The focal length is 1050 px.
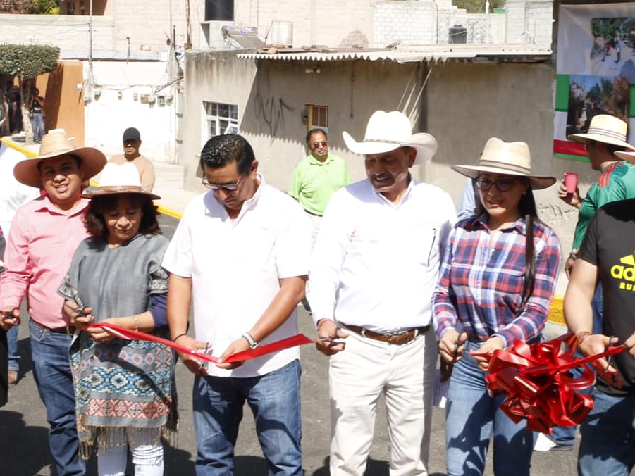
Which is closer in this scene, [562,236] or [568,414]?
[568,414]

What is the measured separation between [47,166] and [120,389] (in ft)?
4.24

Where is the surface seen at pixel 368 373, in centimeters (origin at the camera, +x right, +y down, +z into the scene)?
(22, 59, 474)

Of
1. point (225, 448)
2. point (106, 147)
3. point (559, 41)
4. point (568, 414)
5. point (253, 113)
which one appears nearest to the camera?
point (568, 414)

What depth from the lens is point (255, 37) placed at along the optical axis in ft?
77.1

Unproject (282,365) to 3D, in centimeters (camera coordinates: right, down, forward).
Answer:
(-17, 58, 490)

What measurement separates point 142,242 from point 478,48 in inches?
485

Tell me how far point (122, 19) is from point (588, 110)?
91.6ft

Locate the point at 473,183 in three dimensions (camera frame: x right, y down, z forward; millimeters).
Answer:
(677, -243, 4712)

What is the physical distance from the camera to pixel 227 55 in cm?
2175

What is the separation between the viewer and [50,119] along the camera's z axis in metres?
35.1

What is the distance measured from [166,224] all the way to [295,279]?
12786 mm

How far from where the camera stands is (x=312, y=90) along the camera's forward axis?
17803mm

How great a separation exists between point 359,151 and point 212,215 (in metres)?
0.74

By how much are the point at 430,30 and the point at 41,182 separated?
102 ft

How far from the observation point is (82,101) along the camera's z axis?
3148cm

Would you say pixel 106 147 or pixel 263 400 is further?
pixel 106 147

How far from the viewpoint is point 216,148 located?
15.2 feet

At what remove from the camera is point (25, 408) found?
7.42 m

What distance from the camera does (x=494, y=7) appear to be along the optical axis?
4719 cm

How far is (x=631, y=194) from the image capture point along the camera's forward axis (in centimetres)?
680

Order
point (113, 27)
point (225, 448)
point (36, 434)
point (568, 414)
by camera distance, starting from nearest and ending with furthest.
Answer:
1. point (568, 414)
2. point (225, 448)
3. point (36, 434)
4. point (113, 27)

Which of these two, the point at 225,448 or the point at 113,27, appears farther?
the point at 113,27
